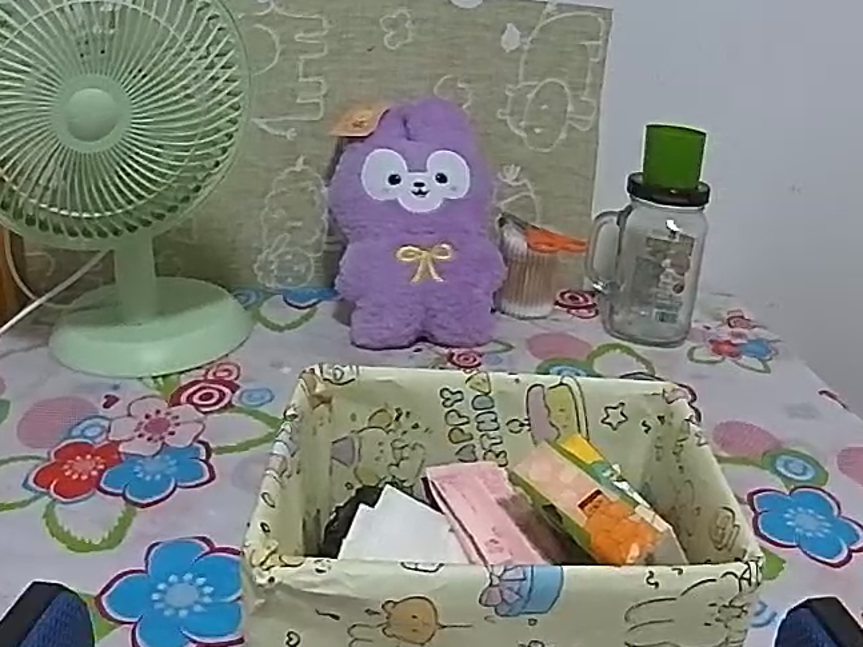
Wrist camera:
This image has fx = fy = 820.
[request] If the robot clears objects from left to right in the image, which does it pick first, the green lid or the mint-green desk fan?
[reply] The mint-green desk fan.
[request] Suppose the wrist-camera picture is spun 180 degrees. Of the fluffy purple plush bunny or the green lid, which ends up closer to the image's top?
[reply] The fluffy purple plush bunny.
[request] In Hebrew reading order, which of the fluffy purple plush bunny or the green lid would be read last?
[reply] The fluffy purple plush bunny.
[request] Sorting detections by x ascending, would the mint-green desk fan come after or before an object sitting exactly at the image centre?
[reply] Before.
